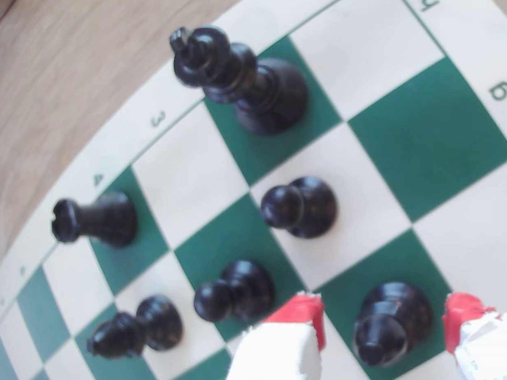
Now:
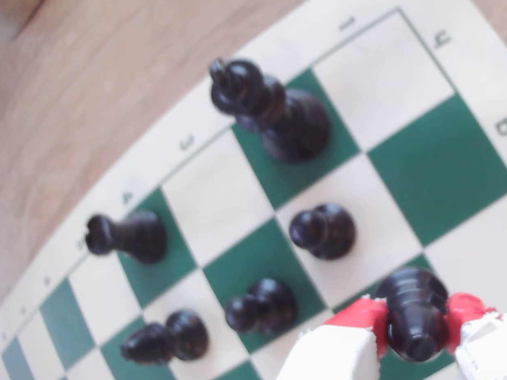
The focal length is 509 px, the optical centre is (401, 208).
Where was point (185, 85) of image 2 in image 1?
[158, 60]
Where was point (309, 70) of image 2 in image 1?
[286, 38]
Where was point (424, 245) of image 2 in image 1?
[413, 220]
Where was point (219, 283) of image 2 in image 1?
[192, 267]
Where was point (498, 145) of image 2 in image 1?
[493, 111]
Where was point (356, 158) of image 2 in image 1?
[337, 128]
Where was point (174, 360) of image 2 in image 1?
[147, 350]
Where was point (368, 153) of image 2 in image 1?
[349, 122]
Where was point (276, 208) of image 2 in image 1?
[251, 184]
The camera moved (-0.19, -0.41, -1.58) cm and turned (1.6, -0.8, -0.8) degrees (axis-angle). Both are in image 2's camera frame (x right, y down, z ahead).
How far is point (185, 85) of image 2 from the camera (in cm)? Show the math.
Same point in image 1: (158, 60)
Lens distortion: too large to triangulate
Depth by eye ≈ 18.0 cm
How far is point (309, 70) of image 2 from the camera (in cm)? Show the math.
Same point in image 1: (286, 38)
Lens distortion: too large to triangulate
Depth by eye ≈ 17.2 cm
